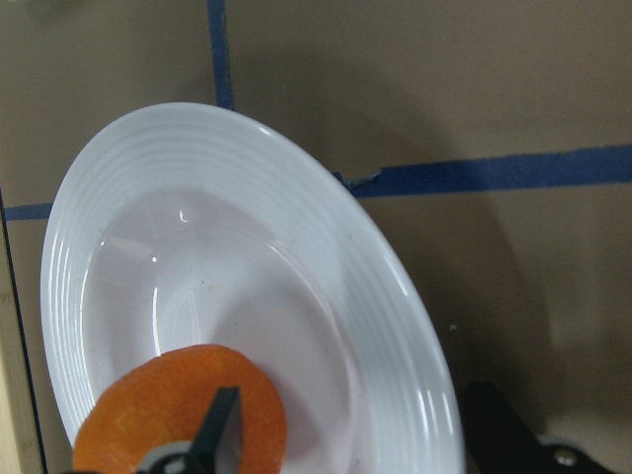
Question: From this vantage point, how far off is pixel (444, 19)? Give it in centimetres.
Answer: It's about 13.8 centimetres away.

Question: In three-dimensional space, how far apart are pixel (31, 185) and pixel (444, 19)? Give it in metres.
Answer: Around 0.286 metres, point to point.

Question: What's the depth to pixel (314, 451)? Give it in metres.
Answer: 0.185 metres, roughly.

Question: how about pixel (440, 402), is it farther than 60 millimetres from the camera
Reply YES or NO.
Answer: YES

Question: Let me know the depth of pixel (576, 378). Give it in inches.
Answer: Approximately 5.2 inches.

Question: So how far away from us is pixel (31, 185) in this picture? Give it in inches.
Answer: 12.0 inches from the camera.

